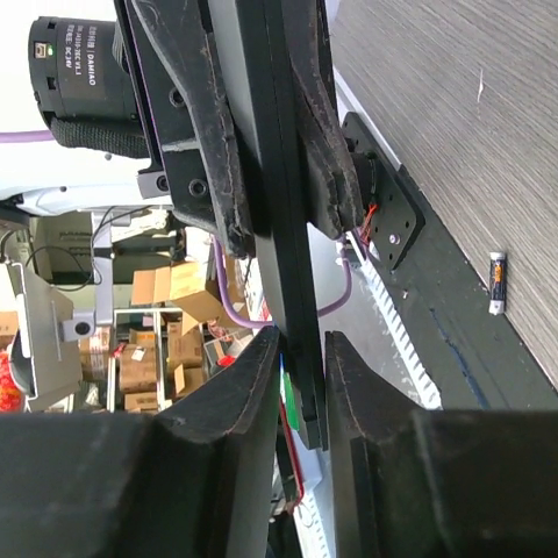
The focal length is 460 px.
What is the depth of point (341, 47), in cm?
55.5
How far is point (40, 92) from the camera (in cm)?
20.9
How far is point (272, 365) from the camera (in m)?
0.106
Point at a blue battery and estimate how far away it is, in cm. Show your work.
Position in the image: (496, 256)
Edges: (498, 252), (498, 314)
Size in the image = 314 - 252 = 62 px
Real size: about 4.2 cm
Distance from the camera = focal length * real size / size in the image = 460 * 4.2 / 62 = 31.2 cm
